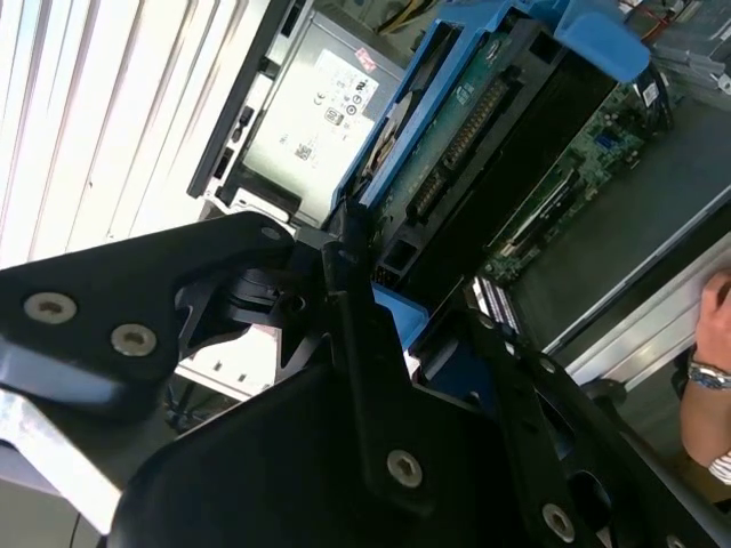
Find out if the point at pixel x=491, y=93 is farther than 5 centimeters from the camera
Return a boolean.
true
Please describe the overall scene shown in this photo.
A black mechanical gripper, fastened with visible screws, reaches toward the interior of an open computer chassis. Inside are blue plastic parts, green circuit boards and a metal unit bearing a white label. A person's hand and wrist are partly visible at the right edge.
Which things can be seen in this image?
A black gripper, blue plastic parts, green circuit boards, a labelled metal unit, a ridged light-coloured surface, and a person's hand with a wristwatch are in view.
Report the depth value at pixel x=607, y=87. (Unit: centimeters) Roughly is fine. Reply in plain English.
Pixel x=607, y=87 sits 10 centimeters from the camera.
